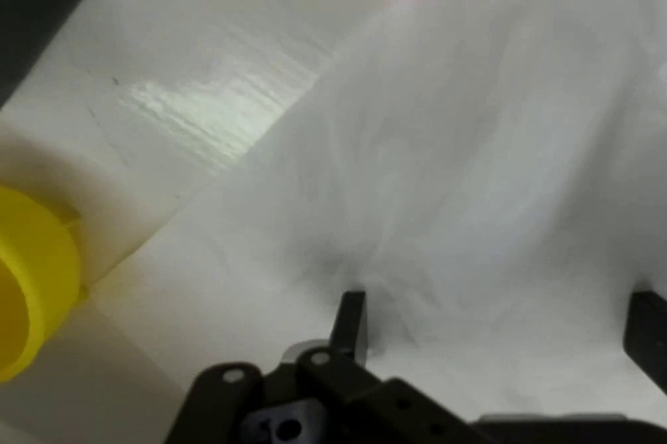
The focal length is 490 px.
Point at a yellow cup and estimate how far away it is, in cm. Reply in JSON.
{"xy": [26, 286], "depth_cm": 12.8}
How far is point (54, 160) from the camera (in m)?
0.151
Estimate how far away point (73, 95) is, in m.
0.143
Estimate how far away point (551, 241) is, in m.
0.149
